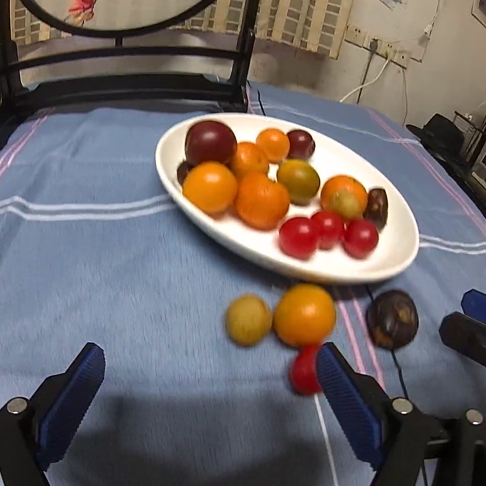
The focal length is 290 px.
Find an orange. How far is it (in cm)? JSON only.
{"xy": [305, 311], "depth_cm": 14.8}
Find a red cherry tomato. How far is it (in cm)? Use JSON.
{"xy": [331, 222], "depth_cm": 20.0}
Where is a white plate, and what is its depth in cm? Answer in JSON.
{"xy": [396, 250], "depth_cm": 21.3}
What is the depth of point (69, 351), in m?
0.145
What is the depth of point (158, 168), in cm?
20.4
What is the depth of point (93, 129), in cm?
31.0
